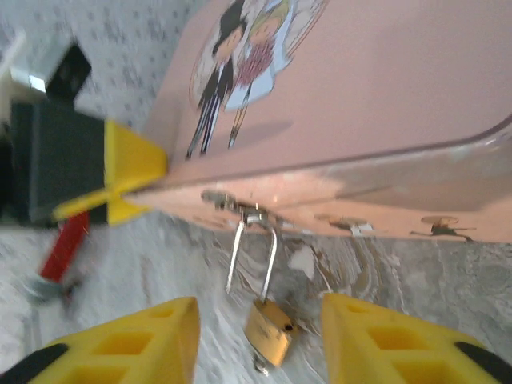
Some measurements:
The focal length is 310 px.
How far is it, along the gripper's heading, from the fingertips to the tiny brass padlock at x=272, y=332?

49 mm

